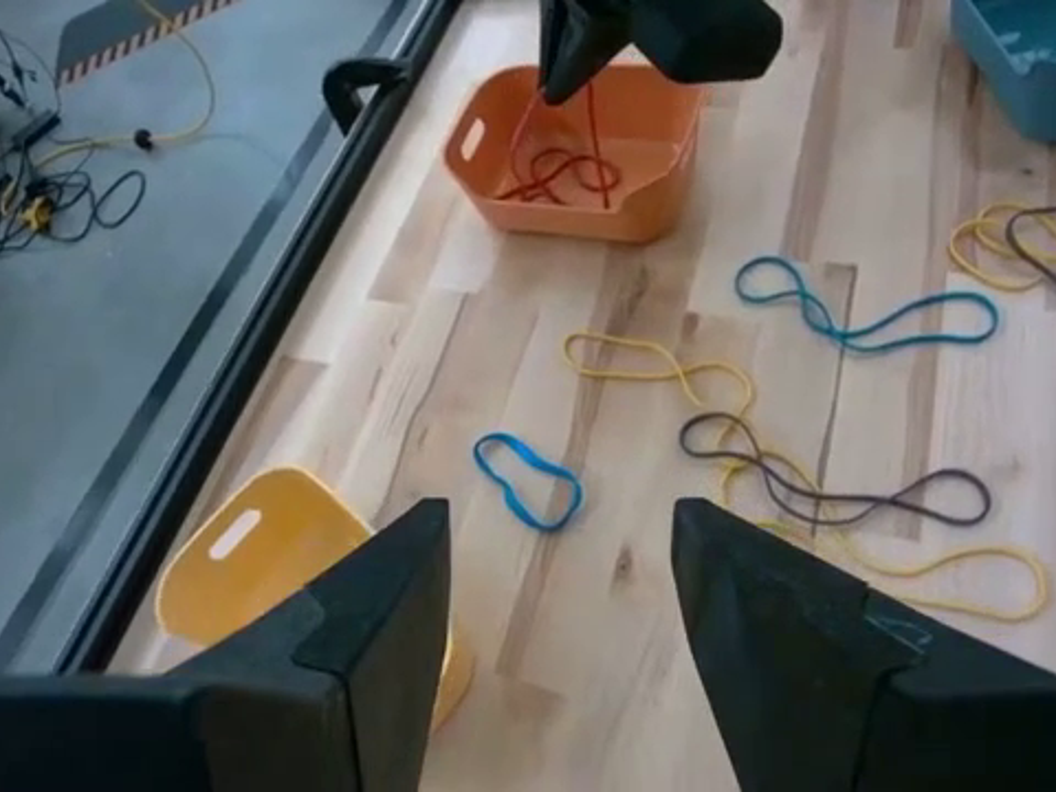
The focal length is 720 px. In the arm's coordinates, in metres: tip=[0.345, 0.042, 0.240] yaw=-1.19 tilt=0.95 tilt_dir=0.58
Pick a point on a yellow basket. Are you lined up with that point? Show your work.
Yellow basket: pixel (262, 573)
Spot straight below the gripper: (680, 745)
Gap right in the picture ~ -0.218 m
Gap up in the picture ~ 0.095 m
Picture right, in the arm's axes = (cos(yaw), sin(yaw)) = (cos(-1.19), sin(-1.19)) = (0.372, -0.928)
Picture up, in the arm's axes = (-sin(yaw), cos(yaw)) = (0.928, 0.372)
Move = gap right * picture right + gap up * picture up = -0.218 * (0.372, -0.928) + 0.095 * (0.928, 0.372) = (0.007, 0.238) m
Target = tip + move = (0.345, 0.042) + (0.007, 0.238) = (0.352, 0.280) m
Distance to move = sqrt(0.007**2 + 0.238**2) = 0.238 m
Lined up (within 0.02 m)? 0.238 >= 0.02, so no
